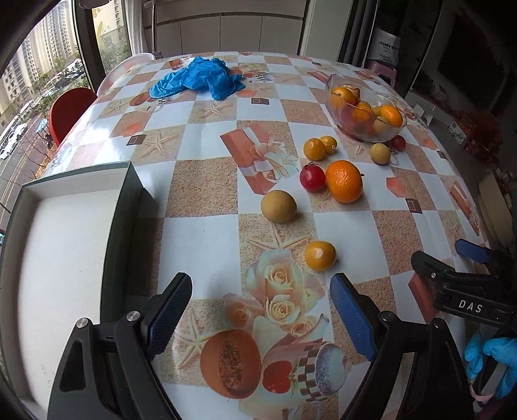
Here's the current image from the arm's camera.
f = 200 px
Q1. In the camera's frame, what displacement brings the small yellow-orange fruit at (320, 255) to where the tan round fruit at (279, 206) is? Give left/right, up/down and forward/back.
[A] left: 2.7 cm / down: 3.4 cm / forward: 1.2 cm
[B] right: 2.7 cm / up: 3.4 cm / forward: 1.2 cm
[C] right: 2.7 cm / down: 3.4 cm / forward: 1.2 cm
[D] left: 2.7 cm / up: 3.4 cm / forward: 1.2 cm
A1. [D] left: 2.7 cm / up: 3.4 cm / forward: 1.2 cm

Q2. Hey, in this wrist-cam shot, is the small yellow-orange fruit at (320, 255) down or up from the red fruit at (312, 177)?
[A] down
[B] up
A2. [A] down

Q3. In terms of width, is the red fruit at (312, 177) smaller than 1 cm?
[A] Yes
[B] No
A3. [B] No

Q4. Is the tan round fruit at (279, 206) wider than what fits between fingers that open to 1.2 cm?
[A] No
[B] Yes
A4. [B] Yes

